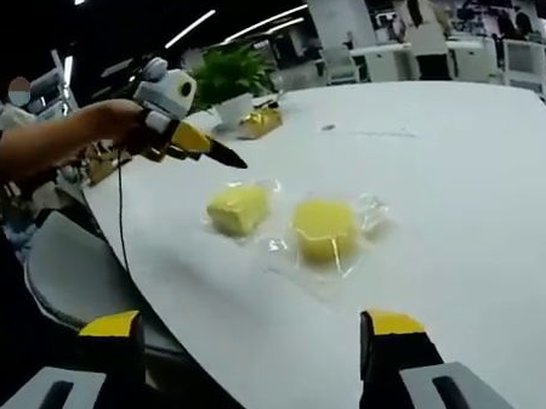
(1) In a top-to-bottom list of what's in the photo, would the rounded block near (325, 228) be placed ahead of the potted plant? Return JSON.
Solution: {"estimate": "no"}
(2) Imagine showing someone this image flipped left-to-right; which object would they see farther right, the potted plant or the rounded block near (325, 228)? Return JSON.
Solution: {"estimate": "the potted plant"}
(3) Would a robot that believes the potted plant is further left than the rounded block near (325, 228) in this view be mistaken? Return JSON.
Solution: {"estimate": "no"}
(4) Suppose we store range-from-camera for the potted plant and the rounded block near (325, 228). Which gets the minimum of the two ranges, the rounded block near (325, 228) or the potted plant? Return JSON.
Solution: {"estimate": "the rounded block"}
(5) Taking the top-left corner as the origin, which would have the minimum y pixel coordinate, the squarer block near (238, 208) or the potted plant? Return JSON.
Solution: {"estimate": "the potted plant"}
